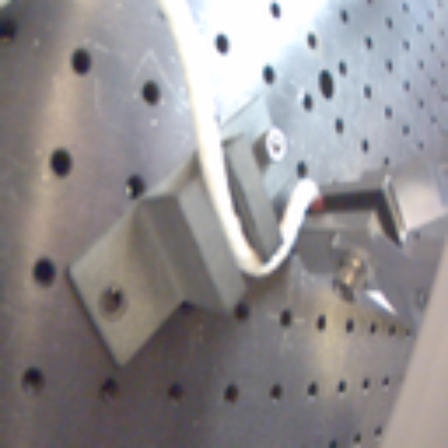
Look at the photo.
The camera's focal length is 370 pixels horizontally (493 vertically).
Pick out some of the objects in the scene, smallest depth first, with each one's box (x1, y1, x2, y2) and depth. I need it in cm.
- white cable: [158, 0, 318, 276]; 8.3 cm
- gray metal bracket: [70, 102, 280, 364]; 11.3 cm
- silver metal screw: [262, 126, 287, 164]; 14.1 cm

